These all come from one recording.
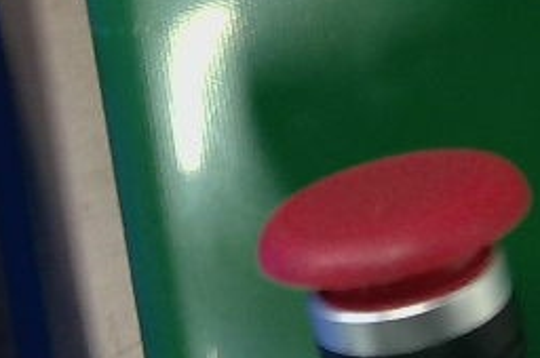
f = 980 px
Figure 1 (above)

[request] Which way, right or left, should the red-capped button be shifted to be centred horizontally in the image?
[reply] left
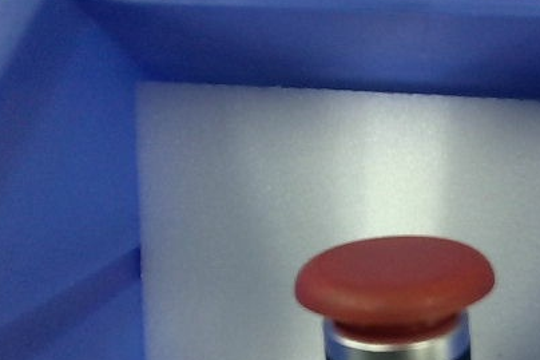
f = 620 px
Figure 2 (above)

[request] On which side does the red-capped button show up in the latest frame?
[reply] right
